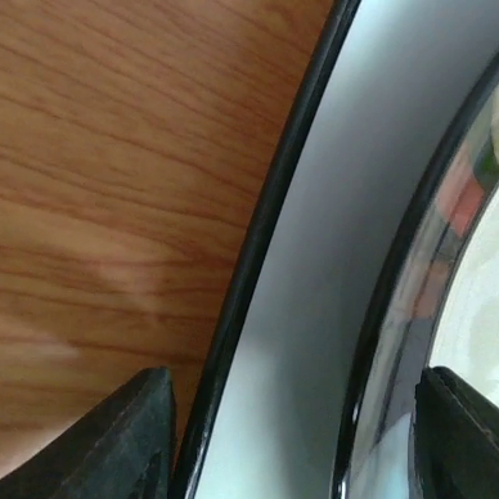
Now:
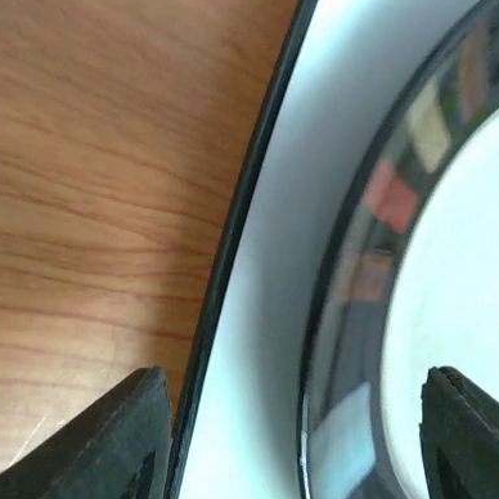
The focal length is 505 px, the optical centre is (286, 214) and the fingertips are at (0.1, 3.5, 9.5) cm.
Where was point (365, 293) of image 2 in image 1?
[426, 310]
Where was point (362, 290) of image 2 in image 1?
[424, 306]
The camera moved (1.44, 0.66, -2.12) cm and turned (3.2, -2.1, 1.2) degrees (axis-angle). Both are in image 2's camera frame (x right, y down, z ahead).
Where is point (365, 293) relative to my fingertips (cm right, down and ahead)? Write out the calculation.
In image 1: (426, 310)
Lens distortion: small
Corrected for the turn = (426, 310) rotated by (-3.2, 2.1, -1.2) degrees = (450, 338)
Shift in x = 450 - 365 = 85 px
Pixels from centre = 450 - 286 = 164 px
Depth = (focal length * move right - pixels from centre * move ahead) / shift = (505 * 1.44 - 164 * (-2.12)) / 85 = (727.2 - (-347.68)) / 85 = 1074.88 / 85 = 12.6 cm
Right of the camera = (x - centre x) * depth / focal length = (365 - 286) * 12.6 / 505 = 2.0 cm
Down from the camera = (y - centre y) * depth / focal length = (293 - 214) * 12.6 / 505 = 2.0 cm
From the fingertips = (right, down, depth) - fingertips = (2.0, 2.0, 12.6) - (0.1, 3.5, 9.5) = (1.9, -1.5, 3.1) cm
Between the fingers? no
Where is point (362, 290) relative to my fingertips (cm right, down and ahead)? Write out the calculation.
In image 1: (424, 306)
Lens distortion: small
Corrected for the turn = (424, 306) rotated by (-3.2, 2.1, -1.2) degrees = (448, 333)
Shift in x = 448 - 362 = 86 px
Pixels from centre = 448 - 286 = 162 px
Depth = (focal length * move right - pixels from centre * move ahead) / shift = (505 * 1.44 - 162 * (-2.12)) / 86 = (727.2 - (-343.44)) / 86 = 1070.64 / 86 = 12.4 cm
Right of the camera = (x - centre x) * depth / focal length = (362 - 286) * 12.4 / 505 = 1.9 cm
Down from the camera = (y - centre y) * depth / focal length = (290 - 214) * 12.4 / 505 = 1.9 cm
From the fingertips = (right, down, depth) - fingertips = (1.9, 1.9, 12.4) - (0.1, 3.5, 9.5) = (1.8, -1.6, 2.9) cm
Between the fingers? no
